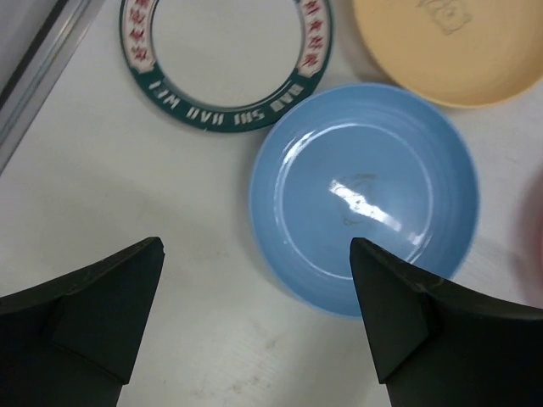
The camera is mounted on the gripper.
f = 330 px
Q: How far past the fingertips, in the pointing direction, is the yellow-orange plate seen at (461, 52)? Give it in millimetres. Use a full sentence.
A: Projected onto the approach axis, the distance from the fingertips to the yellow-orange plate seen at (461, 52) comes to 218 millimetres.
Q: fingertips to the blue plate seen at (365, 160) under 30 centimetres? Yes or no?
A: yes
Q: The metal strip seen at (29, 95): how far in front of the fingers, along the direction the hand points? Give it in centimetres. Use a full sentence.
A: The approach-axis offset between the TCP and the metal strip seen at (29, 95) is 17.3 centimetres.
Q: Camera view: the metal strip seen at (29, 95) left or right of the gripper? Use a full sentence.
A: In this image, the metal strip seen at (29, 95) sits on the gripper's left.
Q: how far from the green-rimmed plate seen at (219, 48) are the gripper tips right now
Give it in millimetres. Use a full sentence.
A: Measured at the fingertips, my distance to the green-rimmed plate seen at (219, 48) is 211 millimetres.
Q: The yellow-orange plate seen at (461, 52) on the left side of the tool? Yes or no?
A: no
